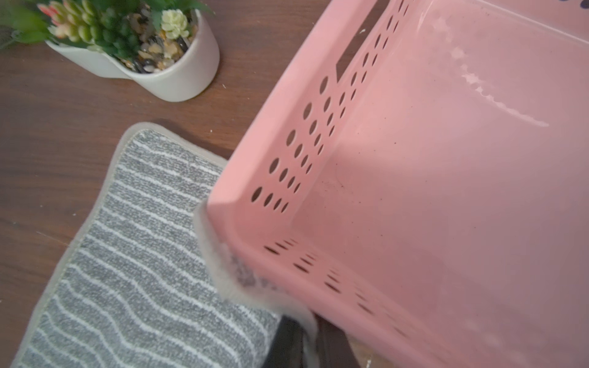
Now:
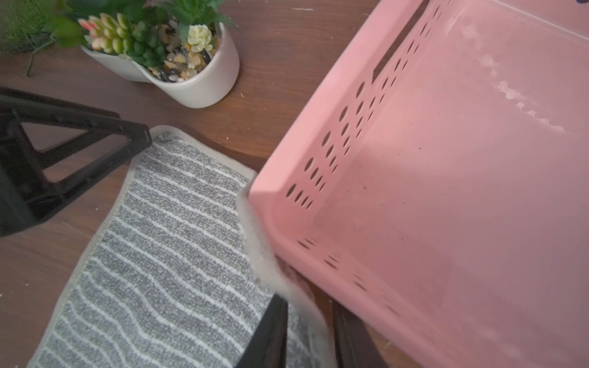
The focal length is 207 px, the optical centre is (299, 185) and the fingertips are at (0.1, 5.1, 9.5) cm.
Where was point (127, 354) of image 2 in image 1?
[109, 365]
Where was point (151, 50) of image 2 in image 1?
[122, 38]
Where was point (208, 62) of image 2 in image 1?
[185, 51]
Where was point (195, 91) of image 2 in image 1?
[174, 83]
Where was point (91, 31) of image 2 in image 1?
[53, 17]
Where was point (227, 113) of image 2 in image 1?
[209, 105]
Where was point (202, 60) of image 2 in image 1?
[179, 49]
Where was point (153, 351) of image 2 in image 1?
[138, 360]
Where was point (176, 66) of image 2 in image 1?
[151, 56]
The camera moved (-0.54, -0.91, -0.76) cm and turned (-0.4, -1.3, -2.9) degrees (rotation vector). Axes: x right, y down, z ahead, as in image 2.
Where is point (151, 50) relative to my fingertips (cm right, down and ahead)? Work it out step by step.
Same point in image 1: (122, 38)
Lens distortion: small
Without the rotation = (122, 38) rotated by (0.4, 1.3, 2.9) degrees = (137, 30)
Disparity in y = 30 − 50 = -20 px
Pixels from centre = 30 − 185 = -155 px
Depth = (focal length × move down − pixels from centre × move ahead) / disparity = (207 × (-0.91) − (-155) × (-0.76)) / (-20) = (-188.37 − 117.8) / (-20) = -306.17 / (-20) = 15.3 cm
Right of the camera ≈ -11.1 cm
Down from the camera ≈ -9.4 cm
Offset = (right, down, depth) − fingertips = (-11.1, -9.4, 15.3) − (0.1, 5.1, 9.5) = (-11.2, -14.5, 5.8) cm
Would the fingertips close on that exact spot? no
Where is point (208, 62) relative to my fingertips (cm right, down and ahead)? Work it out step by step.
Same point in image 1: (185, 51)
Lens distortion: small
Without the rotation = (185, 51) rotated by (0.4, 1.3, 2.9) degrees = (197, 45)
Disparity in y = 45 − 62 = -17 px
Pixels from centre = 45 − 185 = -140 px
Depth = (focal length × move down − pixels from centre × move ahead) / disparity = (207 × (-0.91) − (-140) × (-0.76)) / (-17) = (-188.37 − 106.4) / (-17) = -294.77 / (-17) = 17.3 cm
Right of the camera ≈ -7.7 cm
Down from the camera ≈ -9.6 cm
Offset = (right, down, depth) − fingertips = (-7.7, -9.6, 17.3) − (0.1, 5.1, 9.5) = (-7.8, -14.7, 7.8) cm
Would the fingertips close on that exact spot? no
